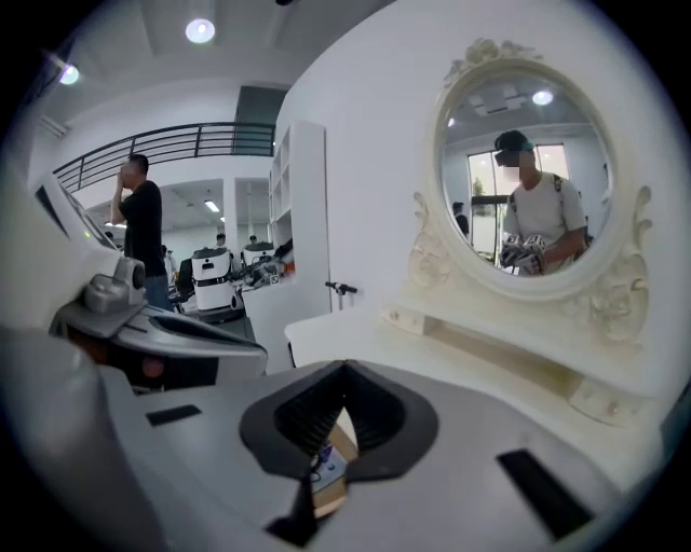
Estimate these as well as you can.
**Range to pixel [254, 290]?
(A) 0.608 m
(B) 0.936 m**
(B)

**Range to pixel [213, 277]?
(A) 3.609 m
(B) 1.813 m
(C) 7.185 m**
(B)

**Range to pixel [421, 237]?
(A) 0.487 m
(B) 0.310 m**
(A)

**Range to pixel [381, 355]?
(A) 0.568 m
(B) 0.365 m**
(B)

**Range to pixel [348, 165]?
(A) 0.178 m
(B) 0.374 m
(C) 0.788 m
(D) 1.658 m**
(C)

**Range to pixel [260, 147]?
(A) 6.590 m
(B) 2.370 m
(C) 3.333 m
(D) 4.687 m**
(B)

